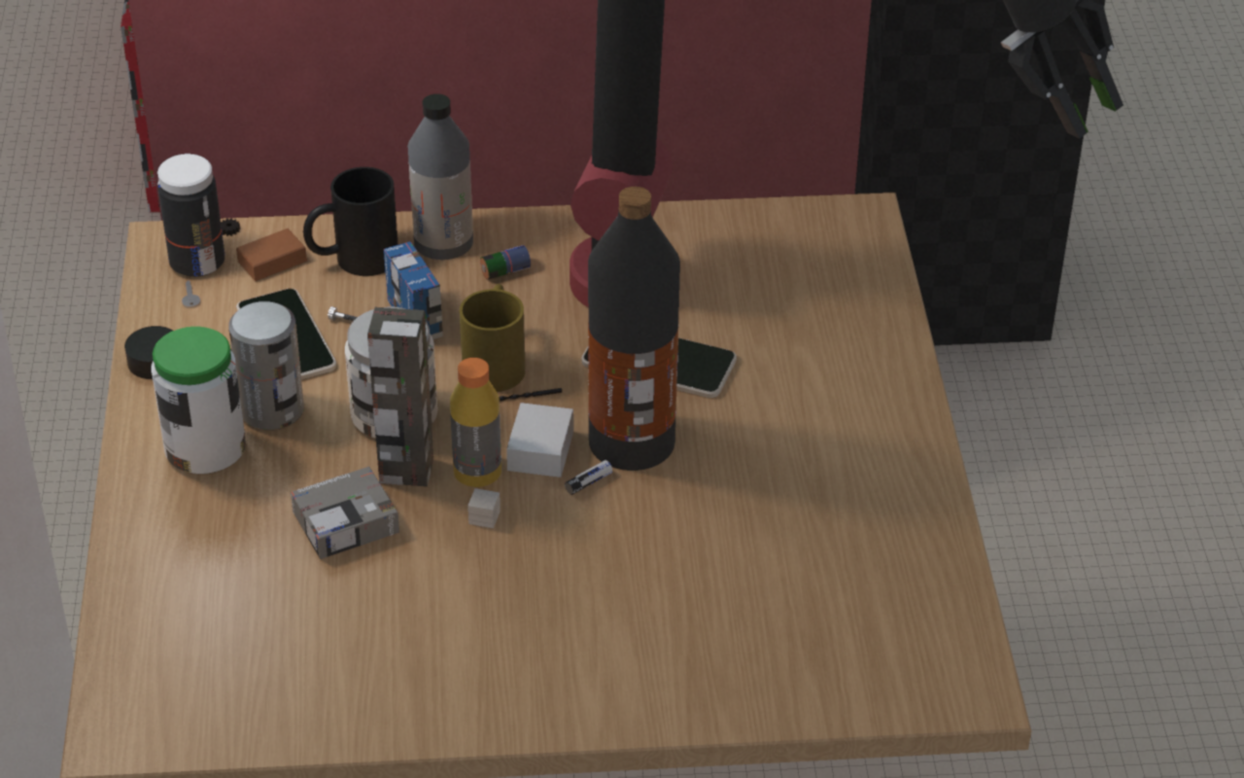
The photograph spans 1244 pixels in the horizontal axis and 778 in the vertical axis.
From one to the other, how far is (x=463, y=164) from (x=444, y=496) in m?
0.406

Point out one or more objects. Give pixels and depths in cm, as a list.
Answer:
- bottle (633, 338): 236.6 cm
- box (540, 440): 246.8 cm

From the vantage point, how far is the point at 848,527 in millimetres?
2423

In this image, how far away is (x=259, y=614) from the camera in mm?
2332

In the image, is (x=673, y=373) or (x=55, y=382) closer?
(x=673, y=373)

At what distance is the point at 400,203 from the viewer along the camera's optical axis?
315.5 cm

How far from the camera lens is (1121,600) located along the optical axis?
139.27 inches

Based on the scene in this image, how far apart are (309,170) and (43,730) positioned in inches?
30.06

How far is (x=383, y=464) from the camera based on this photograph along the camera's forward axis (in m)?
2.447

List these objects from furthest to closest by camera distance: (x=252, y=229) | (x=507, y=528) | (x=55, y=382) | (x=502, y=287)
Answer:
(x=55, y=382) > (x=252, y=229) > (x=502, y=287) > (x=507, y=528)

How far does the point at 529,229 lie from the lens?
2.774 m

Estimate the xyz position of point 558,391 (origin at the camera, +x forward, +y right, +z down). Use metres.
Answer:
(2.564, -0.066, 0.003)

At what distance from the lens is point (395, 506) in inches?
96.13

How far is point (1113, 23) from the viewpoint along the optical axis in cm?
464.8

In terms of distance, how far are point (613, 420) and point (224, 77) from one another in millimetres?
846

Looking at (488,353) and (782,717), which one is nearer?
(782,717)

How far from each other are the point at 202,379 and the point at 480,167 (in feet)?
2.676

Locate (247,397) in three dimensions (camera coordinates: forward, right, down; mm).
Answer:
(2495, -377, 8)
